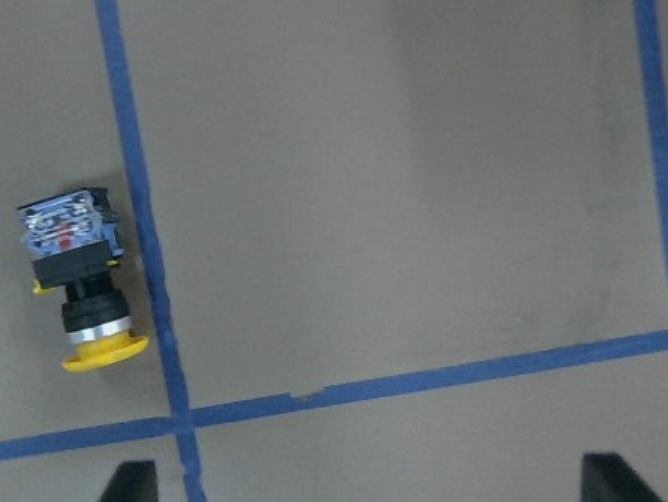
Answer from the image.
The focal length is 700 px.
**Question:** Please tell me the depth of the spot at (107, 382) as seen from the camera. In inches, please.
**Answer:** 13.5 in.

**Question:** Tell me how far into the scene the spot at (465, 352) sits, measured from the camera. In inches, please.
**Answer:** 13.3 in.

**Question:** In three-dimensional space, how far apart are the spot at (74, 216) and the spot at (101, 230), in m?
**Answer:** 0.013 m.

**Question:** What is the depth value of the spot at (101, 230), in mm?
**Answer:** 303 mm.

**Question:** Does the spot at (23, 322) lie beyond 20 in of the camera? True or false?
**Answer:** False.

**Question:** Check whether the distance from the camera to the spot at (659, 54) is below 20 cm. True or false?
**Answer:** False.

